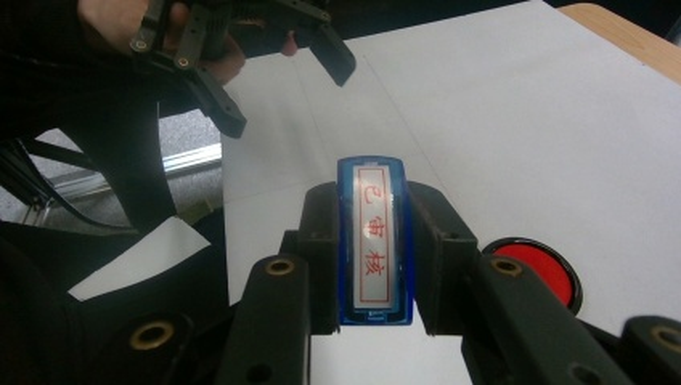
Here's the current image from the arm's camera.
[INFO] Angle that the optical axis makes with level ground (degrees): 51
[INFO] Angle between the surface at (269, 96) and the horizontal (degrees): 0
